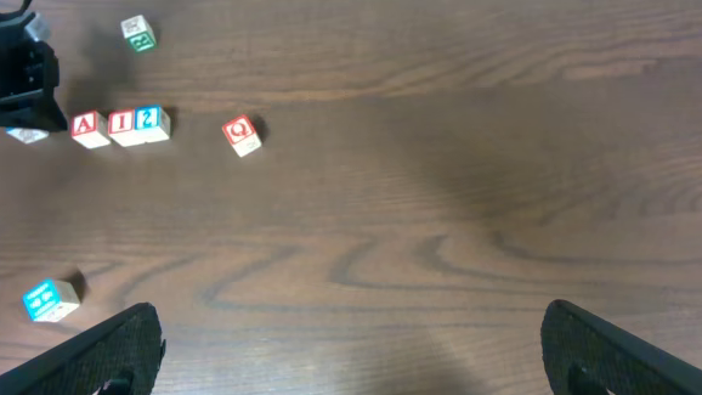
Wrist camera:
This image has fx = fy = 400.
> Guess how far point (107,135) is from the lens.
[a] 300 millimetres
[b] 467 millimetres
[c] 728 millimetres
[b] 467 millimetres
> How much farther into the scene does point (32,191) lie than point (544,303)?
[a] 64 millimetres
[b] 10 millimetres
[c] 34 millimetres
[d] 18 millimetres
[a] 64 millimetres
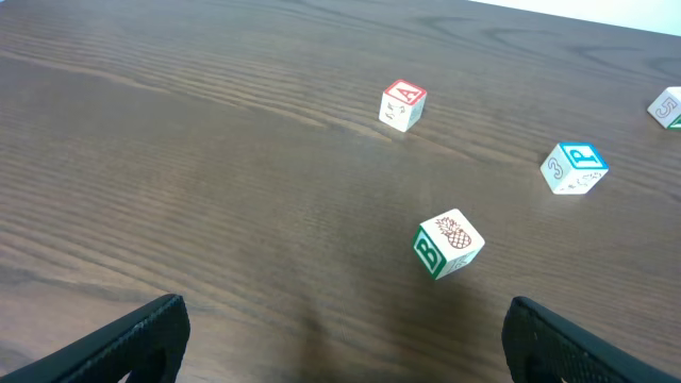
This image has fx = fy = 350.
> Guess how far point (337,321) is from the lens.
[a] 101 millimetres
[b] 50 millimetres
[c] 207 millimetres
[c] 207 millimetres
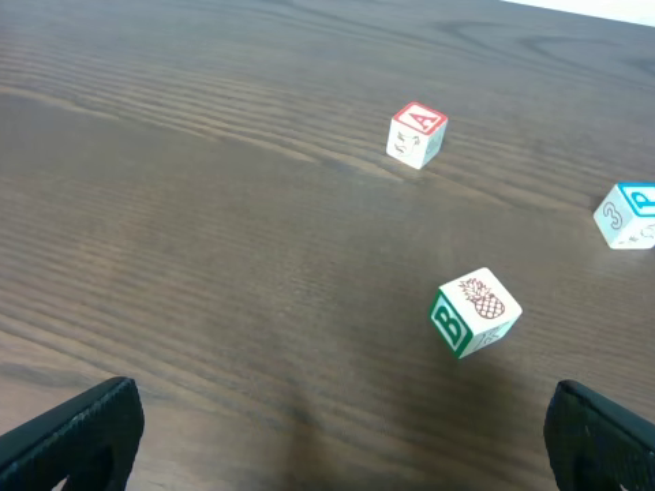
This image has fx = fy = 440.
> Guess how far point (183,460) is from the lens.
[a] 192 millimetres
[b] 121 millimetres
[a] 192 millimetres
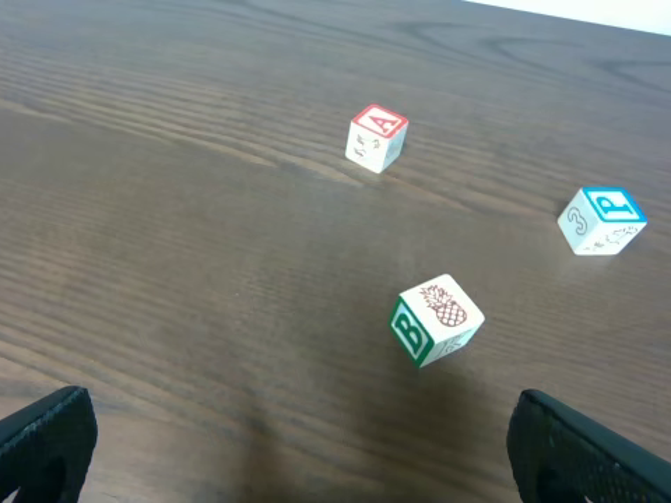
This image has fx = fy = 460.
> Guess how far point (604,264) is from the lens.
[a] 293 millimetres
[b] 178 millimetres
[a] 293 millimetres
